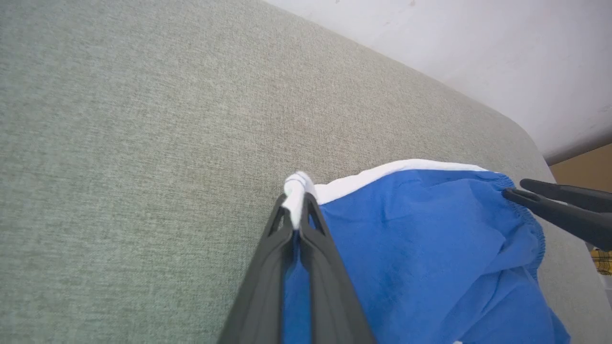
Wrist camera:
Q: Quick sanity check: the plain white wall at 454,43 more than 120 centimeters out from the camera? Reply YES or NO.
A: NO
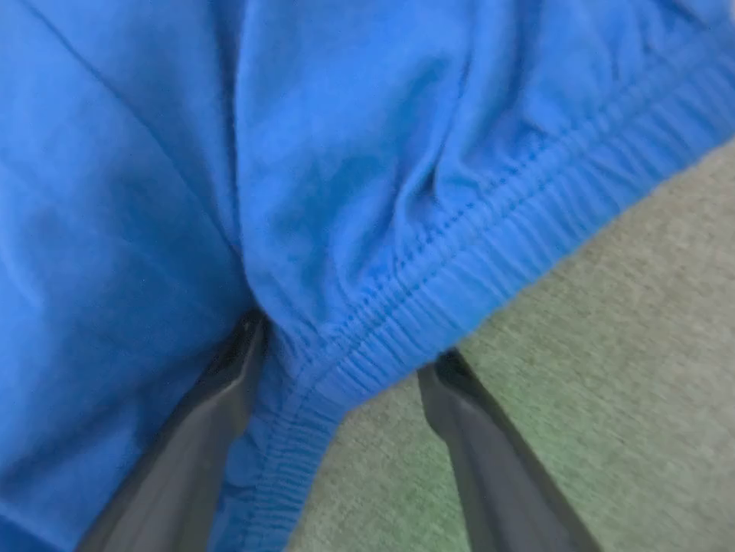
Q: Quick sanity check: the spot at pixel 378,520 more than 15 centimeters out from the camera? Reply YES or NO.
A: NO
